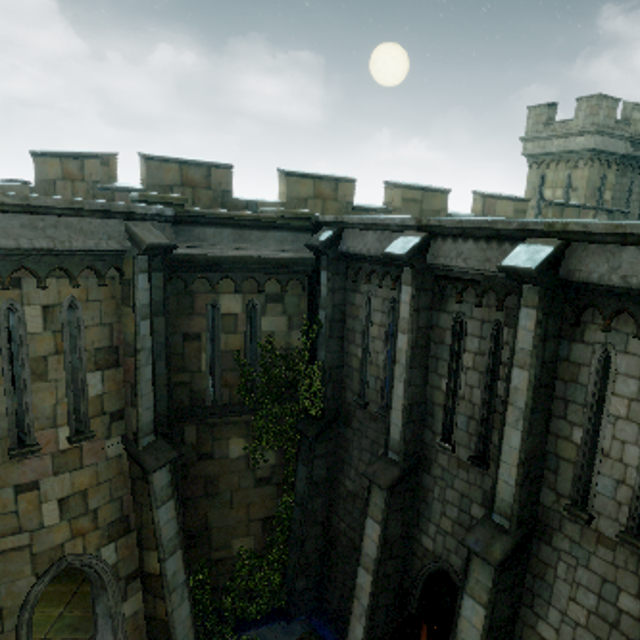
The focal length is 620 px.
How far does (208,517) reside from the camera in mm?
14843

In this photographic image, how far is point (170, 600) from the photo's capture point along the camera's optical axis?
1274 centimetres

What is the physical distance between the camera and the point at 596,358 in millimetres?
8439

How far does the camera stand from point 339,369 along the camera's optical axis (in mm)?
15047

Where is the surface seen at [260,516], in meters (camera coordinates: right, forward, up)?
(-1.51, 15.46, -5.09)

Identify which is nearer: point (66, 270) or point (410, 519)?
point (66, 270)

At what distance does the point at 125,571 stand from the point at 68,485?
2510 millimetres

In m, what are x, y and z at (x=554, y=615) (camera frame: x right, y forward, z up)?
(3.69, 8.90, -4.66)

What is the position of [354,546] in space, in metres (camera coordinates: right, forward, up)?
(0.85, 14.28, -5.52)

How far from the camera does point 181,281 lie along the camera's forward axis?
1412 centimetres

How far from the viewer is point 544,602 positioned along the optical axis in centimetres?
909

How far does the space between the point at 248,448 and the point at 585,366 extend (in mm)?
9050

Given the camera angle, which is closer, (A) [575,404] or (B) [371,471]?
(A) [575,404]

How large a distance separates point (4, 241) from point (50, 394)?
8.84 feet

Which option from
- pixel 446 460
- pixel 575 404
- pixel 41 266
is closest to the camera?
pixel 575 404

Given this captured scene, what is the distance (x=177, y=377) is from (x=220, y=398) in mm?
1138

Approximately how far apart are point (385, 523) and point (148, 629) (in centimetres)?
580

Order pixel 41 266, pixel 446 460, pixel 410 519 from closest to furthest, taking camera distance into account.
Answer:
pixel 41 266, pixel 446 460, pixel 410 519

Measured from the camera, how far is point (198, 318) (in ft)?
47.2

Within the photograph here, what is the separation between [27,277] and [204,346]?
4625 millimetres

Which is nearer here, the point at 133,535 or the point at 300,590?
the point at 133,535

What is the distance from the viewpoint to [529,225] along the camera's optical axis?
915 cm

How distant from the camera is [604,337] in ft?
27.4
